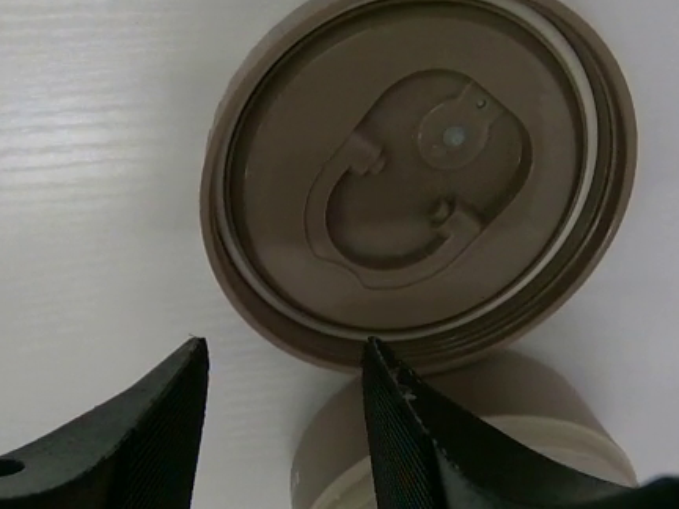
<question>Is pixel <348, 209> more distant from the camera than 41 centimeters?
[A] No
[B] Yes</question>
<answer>[A] No</answer>
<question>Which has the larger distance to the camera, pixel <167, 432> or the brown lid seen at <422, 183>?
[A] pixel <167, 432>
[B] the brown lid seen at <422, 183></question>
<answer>[B] the brown lid seen at <422, 183></answer>
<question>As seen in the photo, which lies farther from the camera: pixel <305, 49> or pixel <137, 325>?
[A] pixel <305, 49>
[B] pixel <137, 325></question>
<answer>[B] pixel <137, 325></answer>
